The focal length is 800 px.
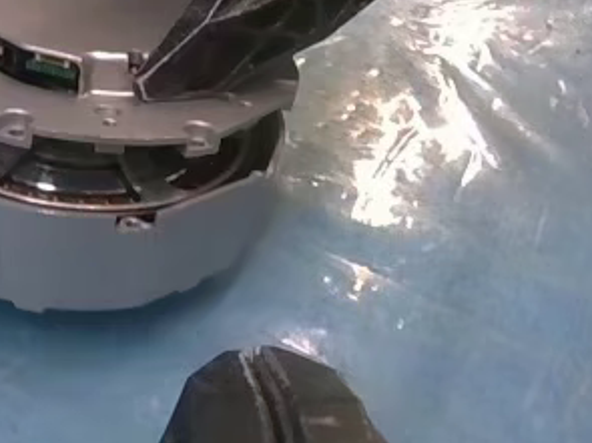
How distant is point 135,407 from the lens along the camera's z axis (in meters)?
0.15

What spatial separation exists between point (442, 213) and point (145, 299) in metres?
0.12

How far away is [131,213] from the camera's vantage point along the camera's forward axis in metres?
0.14

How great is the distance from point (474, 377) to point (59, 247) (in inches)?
4.08

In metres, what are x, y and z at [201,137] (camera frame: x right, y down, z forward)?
(-0.017, -0.015, 0.144)

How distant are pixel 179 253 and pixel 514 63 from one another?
23.0 cm

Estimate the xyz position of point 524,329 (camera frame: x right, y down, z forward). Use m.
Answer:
(0.059, 0.029, 0.212)

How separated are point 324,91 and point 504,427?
0.465 ft

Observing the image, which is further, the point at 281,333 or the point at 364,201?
the point at 364,201

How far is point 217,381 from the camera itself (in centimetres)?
8.3

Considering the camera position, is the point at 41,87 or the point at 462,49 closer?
the point at 41,87

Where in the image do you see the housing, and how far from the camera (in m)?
(49, 229), 0.138 m

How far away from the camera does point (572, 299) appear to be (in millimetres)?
230

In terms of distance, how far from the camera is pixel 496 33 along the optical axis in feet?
1.19

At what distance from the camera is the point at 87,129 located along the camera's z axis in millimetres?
137

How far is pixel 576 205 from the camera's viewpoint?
274 millimetres

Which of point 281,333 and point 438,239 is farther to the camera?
point 438,239

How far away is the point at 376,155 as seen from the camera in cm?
25.8
